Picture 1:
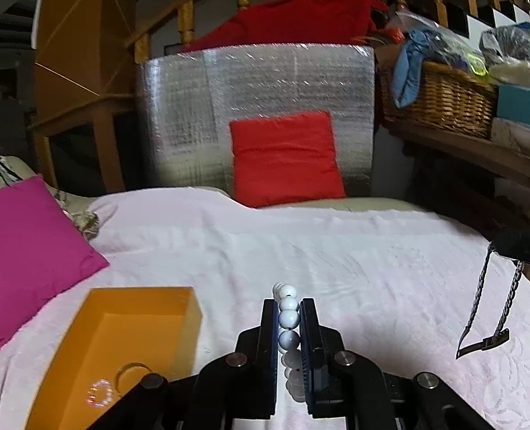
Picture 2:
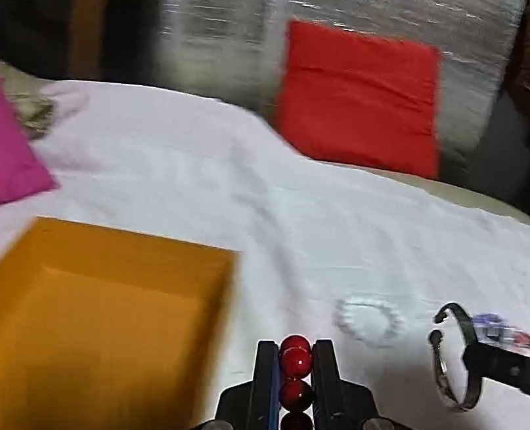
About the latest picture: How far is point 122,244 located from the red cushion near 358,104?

0.72 m.

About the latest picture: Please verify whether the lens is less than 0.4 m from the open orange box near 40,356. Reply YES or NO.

YES.

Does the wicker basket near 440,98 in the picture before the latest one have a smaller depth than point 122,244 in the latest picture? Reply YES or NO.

NO.

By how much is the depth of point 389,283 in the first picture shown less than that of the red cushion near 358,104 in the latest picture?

0.46 m.

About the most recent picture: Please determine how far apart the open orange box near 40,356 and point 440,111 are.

1.11 m.

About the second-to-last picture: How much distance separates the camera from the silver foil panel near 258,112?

1.07 m.

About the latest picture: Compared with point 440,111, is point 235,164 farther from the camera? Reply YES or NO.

NO.

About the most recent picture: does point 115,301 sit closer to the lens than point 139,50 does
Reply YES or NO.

YES.

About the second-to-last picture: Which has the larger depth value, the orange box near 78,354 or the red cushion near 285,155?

The red cushion.

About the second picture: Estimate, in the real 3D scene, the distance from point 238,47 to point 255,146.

0.51 m.

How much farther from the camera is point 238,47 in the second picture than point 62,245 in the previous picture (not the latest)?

0.52 m.

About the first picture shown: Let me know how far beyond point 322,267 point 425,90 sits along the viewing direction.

0.16 m.

